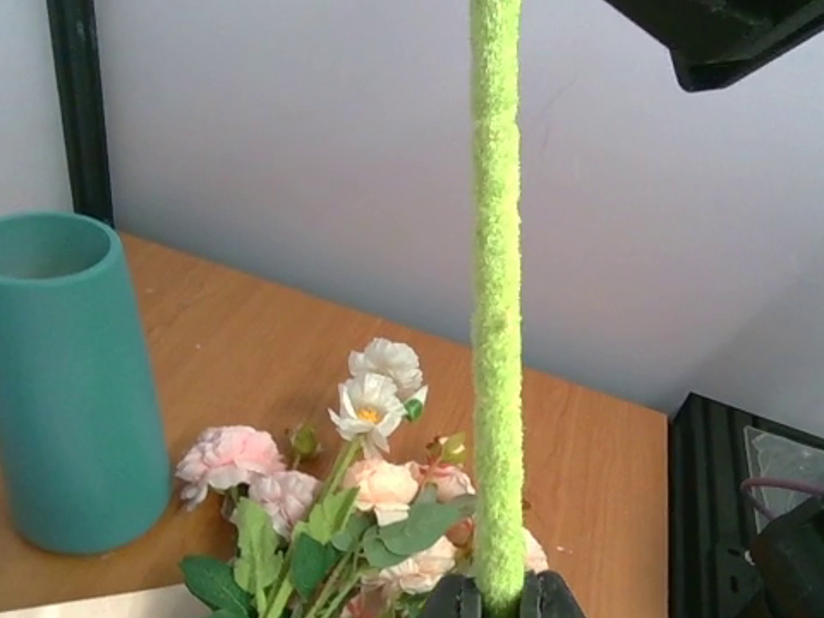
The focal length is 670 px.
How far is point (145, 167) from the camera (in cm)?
74.6
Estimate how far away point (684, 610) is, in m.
0.536
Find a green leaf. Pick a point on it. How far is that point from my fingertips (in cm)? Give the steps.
Where the fingertips would meet: at (498, 615), depth ≈ 9.5 cm
Green leaf: at (210, 577), depth ≈ 40.5 cm
Forward = object depth - fingertip depth = 40.5 - 9.5 = 31.0 cm
Right of the fingertips ≈ -17.0 cm
Down from the fingertips ≈ 9.1 cm
Total distance = √(forward² + right² + down²) = √(31.0² + (-17.0)² + 9.1²) = 36.5 cm
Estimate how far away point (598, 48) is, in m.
0.581
